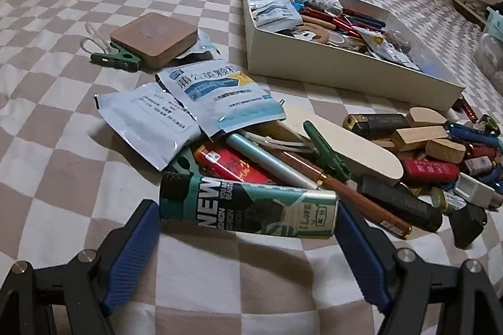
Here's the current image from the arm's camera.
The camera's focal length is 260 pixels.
which direction does the teal printed tube need to be dragged to reach the green clip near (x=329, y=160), right or left?
Answer:
Right
Would you say the teal printed tube is farther from the viewer than the green clip, or closer to the viewer?
Answer:
Closer
is the teal printed tube narrow enough for a gripper opening of 0.009 m?
Answer:
No
